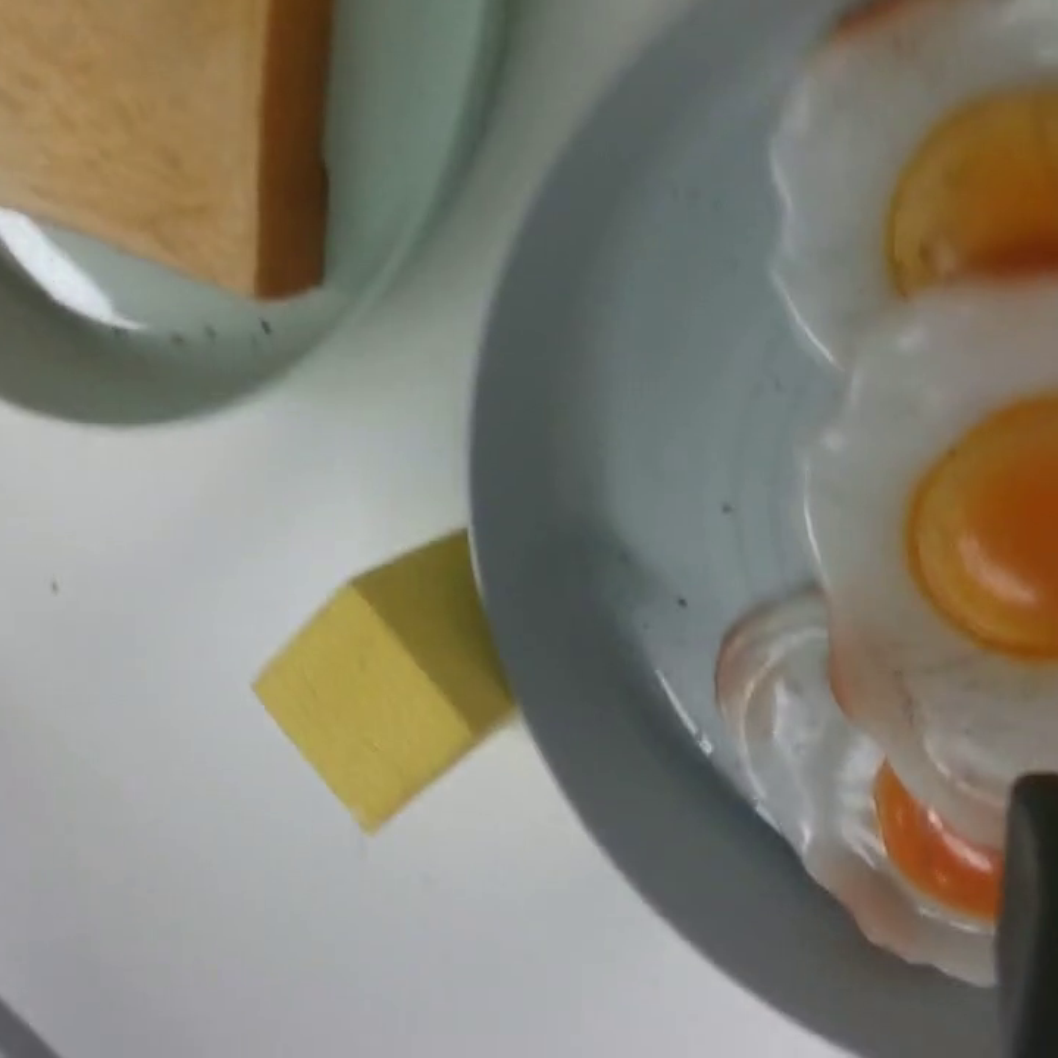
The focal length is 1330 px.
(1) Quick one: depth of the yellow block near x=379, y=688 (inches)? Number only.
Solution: 9
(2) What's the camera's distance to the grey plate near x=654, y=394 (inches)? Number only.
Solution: 9
